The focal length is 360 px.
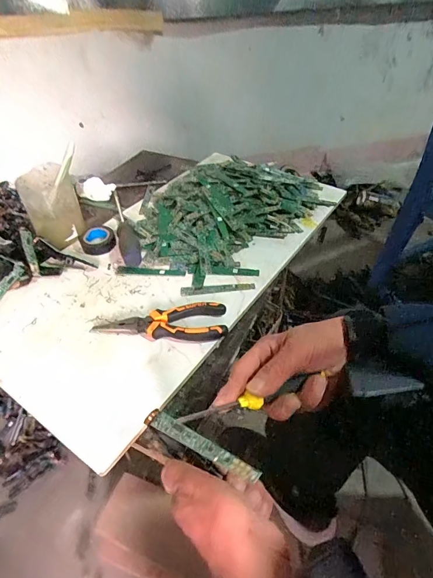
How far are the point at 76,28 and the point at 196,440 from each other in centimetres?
120.5

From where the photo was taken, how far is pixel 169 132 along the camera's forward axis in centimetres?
133.2

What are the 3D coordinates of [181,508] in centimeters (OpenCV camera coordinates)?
(-2.4, 15.3, 25.5)

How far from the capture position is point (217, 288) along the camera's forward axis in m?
0.493

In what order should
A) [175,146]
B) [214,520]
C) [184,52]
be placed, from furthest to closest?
[175,146] → [184,52] → [214,520]

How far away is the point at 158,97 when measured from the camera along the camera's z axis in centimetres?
120.3

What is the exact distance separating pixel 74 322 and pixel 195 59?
93.5 cm

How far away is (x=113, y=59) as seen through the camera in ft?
3.595

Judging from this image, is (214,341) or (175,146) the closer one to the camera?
(214,341)

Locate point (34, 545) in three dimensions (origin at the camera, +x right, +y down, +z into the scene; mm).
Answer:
(-325, 458, 652)

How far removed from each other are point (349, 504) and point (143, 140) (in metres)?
1.270

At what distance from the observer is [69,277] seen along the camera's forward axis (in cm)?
50.9

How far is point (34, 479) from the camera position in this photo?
28.51 inches

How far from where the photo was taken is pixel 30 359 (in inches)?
16.42

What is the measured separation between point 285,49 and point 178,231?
73.6 centimetres

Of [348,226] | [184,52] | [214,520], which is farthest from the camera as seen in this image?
[348,226]

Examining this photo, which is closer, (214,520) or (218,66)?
(214,520)

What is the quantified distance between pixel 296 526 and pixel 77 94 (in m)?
1.289

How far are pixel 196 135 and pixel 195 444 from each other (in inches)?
50.85

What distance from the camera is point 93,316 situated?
0.460m

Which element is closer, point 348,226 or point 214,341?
point 214,341

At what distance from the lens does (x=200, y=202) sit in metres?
0.569

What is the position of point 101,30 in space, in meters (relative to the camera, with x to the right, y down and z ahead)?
(-0.328, -0.734, 1.037)
